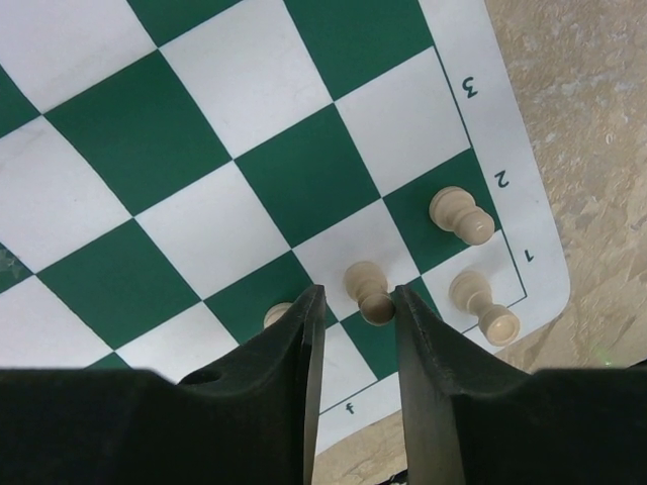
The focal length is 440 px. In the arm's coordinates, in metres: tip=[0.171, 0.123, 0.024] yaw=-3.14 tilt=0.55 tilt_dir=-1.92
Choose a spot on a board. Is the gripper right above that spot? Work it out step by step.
Board: at (194, 151)
Going straight down, the gripper lands at: (360, 294)
Error right in the image ≈ -0.050 m
Error up in the image ≈ 0.047 m
Image right, in the arm's axes = (cos(yaw), sin(yaw)) = (cos(-3.14), sin(-3.14)) = (-1.000, -0.002)
Image up, in the arm's axes = (-sin(yaw), cos(yaw)) = (0.002, -1.000)
Move = error right · image right + error up · image up = -0.050 · (-1.000, -0.002) + 0.047 · (0.002, -1.000) = (0.050, -0.047) m
Goal = tip + move = (0.171, 0.123) + (0.050, -0.047) = (0.221, 0.076) m
Length of the move = √(0.050² + (-0.047)²) = 0.069 m
Lined up (within 0.02 m)? 0.069 ≥ 0.02, so no
